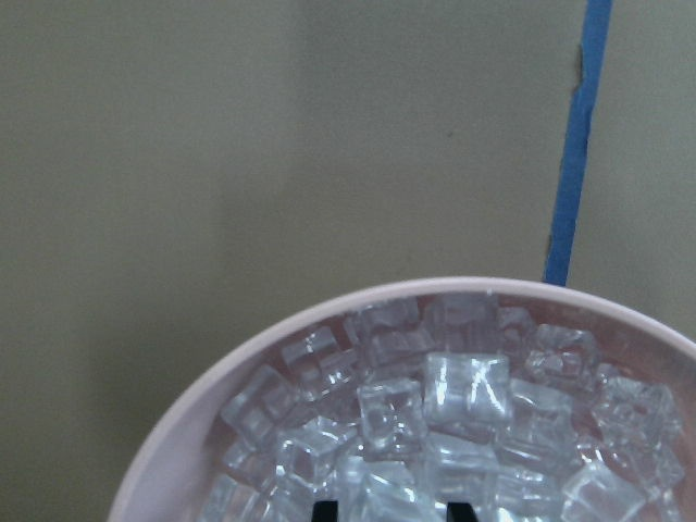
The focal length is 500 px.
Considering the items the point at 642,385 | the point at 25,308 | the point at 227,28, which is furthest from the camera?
the point at 25,308

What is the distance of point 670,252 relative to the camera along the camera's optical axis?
0.216 m

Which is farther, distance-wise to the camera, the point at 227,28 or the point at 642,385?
the point at 227,28

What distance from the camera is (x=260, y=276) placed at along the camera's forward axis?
223mm

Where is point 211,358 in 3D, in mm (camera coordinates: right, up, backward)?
(-63, -45, -229)

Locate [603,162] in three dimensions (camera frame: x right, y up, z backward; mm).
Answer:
(106, 41, -211)

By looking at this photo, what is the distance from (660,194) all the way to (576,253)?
4.2cm

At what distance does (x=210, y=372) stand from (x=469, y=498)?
0.329ft

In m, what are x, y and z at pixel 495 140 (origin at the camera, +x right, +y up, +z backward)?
(0.061, 0.050, -0.210)

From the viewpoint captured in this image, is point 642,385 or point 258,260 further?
point 258,260

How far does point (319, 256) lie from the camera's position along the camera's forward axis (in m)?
0.220

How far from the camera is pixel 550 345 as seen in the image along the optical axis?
17.2cm

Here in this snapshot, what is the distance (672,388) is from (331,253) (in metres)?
0.133

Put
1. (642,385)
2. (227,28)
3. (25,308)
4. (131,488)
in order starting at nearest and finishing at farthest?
(131,488) < (642,385) < (227,28) < (25,308)

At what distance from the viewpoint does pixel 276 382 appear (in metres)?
0.181

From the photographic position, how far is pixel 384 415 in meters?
0.168

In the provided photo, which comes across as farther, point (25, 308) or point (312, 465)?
point (25, 308)

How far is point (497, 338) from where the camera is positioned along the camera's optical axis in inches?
6.66

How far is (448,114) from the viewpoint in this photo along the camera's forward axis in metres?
0.209

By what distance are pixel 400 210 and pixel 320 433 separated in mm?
96

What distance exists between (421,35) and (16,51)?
0.169 metres

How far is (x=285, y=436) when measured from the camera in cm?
18.2

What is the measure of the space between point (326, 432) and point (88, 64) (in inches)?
7.03
